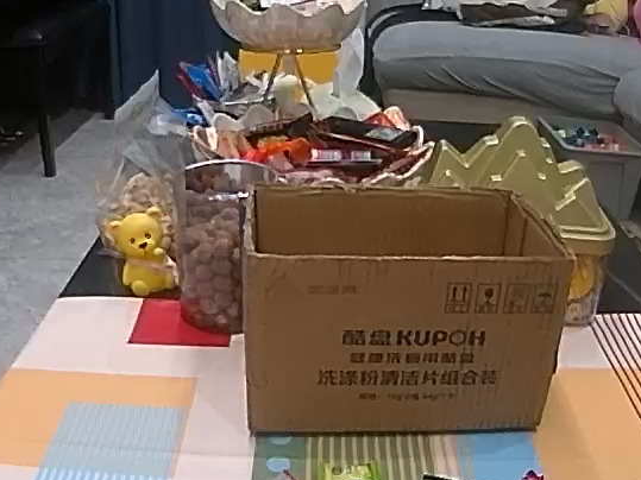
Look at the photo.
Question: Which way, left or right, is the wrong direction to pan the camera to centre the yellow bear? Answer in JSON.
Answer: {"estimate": "right"}

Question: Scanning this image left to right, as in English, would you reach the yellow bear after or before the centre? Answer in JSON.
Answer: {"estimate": "before"}

